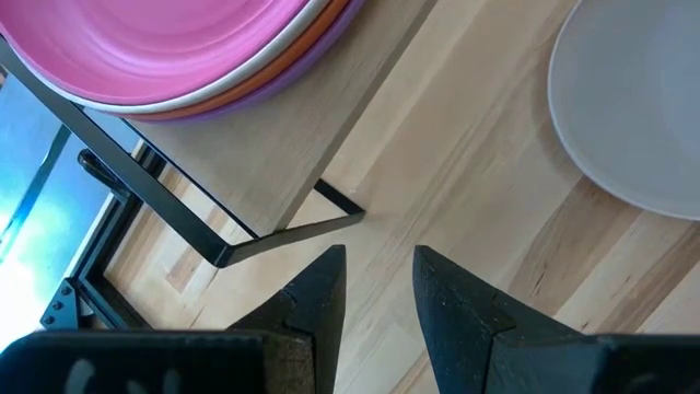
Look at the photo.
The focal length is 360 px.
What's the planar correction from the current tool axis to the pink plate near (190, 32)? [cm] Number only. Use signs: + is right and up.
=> -7.5, 7.0
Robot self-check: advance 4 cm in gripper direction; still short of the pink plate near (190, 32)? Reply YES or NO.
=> YES
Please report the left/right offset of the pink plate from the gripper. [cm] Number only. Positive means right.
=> -7.5
